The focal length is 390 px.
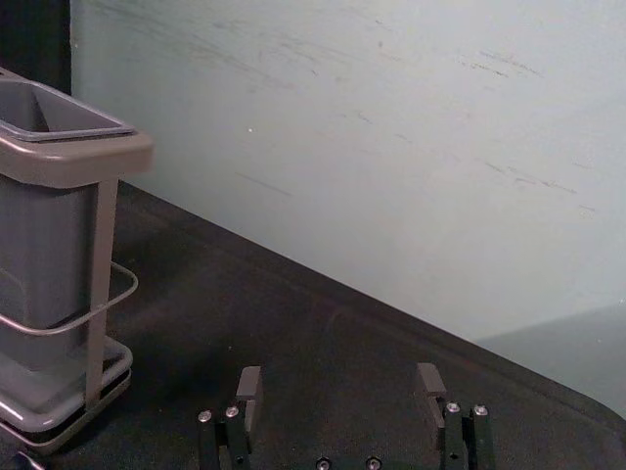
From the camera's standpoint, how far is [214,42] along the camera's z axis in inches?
26.87

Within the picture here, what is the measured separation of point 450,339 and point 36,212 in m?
0.383

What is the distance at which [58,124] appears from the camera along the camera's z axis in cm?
18.3

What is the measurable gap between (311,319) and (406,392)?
10.4cm

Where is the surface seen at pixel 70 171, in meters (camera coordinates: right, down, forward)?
(-0.084, -0.022, 0.133)

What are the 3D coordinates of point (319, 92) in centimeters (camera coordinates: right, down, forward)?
(1.2, -24.6, 66.0)

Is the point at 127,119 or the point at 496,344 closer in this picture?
the point at 496,344

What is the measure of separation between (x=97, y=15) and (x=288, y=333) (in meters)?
0.753

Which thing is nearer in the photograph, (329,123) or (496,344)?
(329,123)

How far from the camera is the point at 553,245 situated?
632 millimetres

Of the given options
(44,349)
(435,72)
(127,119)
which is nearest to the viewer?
(44,349)

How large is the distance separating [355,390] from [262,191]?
20.37 inches

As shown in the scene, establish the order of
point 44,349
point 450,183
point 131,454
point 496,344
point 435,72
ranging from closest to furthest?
point 44,349 < point 131,454 < point 435,72 < point 450,183 < point 496,344

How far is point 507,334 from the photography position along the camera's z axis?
71.7cm

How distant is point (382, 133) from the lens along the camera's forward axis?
65.2 centimetres

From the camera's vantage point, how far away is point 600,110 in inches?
21.51

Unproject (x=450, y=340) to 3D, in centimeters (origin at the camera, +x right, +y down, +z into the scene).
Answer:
(14.6, 11.0, 40.7)

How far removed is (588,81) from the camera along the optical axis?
0.538m

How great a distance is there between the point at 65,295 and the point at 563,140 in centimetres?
65.6

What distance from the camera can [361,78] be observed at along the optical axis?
0.631 m

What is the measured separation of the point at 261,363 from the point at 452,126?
1.622 ft

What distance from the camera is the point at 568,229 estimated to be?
61.6 centimetres

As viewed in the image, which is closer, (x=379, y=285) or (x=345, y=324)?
(x=345, y=324)
